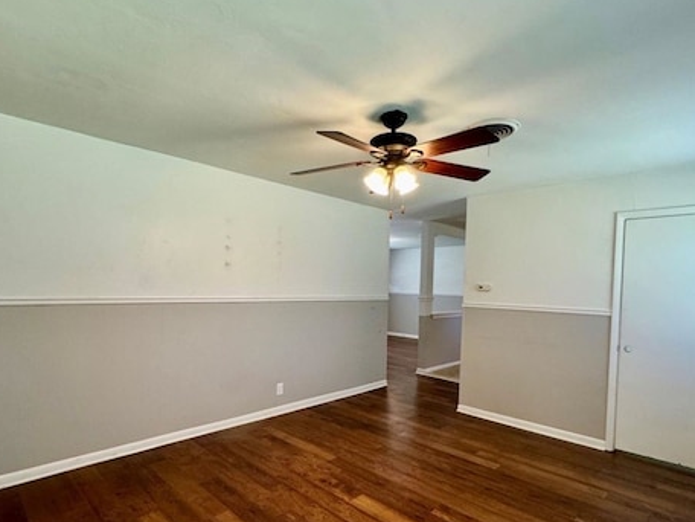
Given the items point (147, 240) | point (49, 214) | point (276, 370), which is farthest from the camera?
point (276, 370)

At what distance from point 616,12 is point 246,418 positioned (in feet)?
12.5

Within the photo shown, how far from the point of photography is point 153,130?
270 centimetres

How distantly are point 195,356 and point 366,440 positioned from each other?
173 cm

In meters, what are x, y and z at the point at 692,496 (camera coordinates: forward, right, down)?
(2.71, 2.37, 1.65)

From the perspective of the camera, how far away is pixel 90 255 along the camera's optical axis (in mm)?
2766

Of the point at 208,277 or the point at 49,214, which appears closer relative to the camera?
the point at 49,214

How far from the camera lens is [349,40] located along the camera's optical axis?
173 centimetres

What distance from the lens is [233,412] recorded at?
11.7 ft

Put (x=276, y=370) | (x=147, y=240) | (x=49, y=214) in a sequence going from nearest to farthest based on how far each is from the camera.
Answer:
(x=49, y=214) → (x=147, y=240) → (x=276, y=370)

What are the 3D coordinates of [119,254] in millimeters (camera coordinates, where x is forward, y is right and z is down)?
(2912, -1807, -42)

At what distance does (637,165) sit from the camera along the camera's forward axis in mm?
3379

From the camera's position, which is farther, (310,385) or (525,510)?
(310,385)

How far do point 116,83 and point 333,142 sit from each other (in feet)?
4.52

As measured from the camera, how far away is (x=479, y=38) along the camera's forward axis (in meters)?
1.73

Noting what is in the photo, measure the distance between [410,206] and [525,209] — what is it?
4.51 ft

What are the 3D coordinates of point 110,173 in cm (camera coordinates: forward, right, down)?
(290, -184, -66)

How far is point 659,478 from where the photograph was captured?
117 inches

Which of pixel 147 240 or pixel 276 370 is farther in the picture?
pixel 276 370

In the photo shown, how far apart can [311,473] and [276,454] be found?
432 mm

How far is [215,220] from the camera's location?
3.53 m

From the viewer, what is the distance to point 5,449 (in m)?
2.29

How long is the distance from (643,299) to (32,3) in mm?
4368
